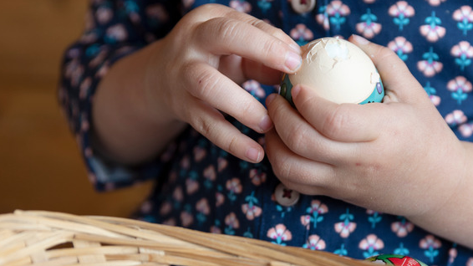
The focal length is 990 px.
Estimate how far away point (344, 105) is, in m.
0.422
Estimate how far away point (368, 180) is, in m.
0.463
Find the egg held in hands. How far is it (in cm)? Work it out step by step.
Position in the image: (336, 73)
Opposite edges: (284, 74), (381, 80)
Size in the image = sqrt((381 - 284)^2 + (80 - 74)^2) = 97 px
Real size ≈ 4.2 cm
Depth = focal length * real size / size in the image = 990 * 4.2 / 97 = 42.9 cm
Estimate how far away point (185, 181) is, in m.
0.569
